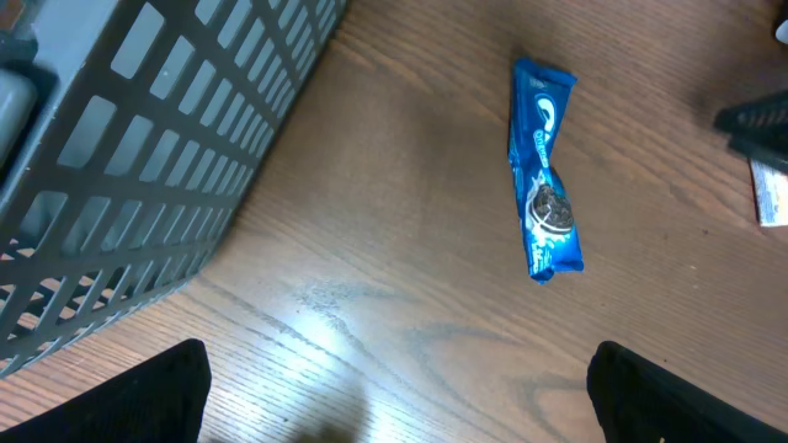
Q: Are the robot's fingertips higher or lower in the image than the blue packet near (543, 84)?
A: Lower.
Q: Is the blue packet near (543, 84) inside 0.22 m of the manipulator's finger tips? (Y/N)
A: N.
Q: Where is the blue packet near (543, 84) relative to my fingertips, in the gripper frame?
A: 0.129 m right, 0.027 m up, 0.298 m forward.
